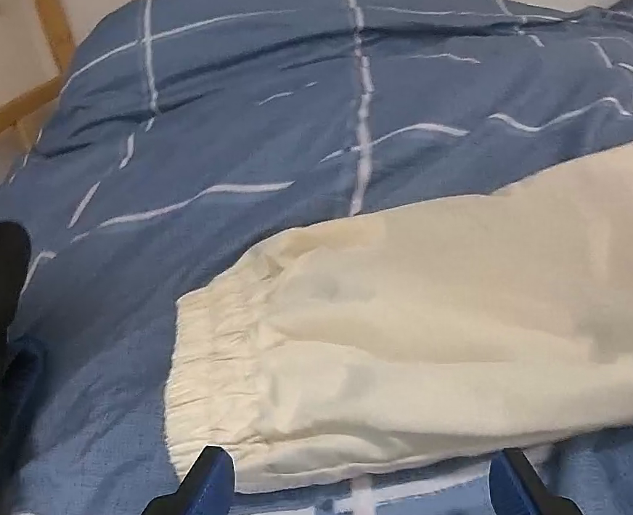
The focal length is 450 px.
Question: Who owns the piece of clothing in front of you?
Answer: Can't tell from the photo.

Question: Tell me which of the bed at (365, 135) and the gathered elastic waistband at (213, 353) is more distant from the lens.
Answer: the bed

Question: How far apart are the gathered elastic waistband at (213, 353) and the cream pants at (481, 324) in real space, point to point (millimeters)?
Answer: 109 mm

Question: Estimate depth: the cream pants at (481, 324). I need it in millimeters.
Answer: 166 mm

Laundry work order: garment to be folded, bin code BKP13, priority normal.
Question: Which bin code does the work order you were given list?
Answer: BKP13

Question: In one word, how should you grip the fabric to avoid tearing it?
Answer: Gently

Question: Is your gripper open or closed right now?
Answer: My gripper is open.

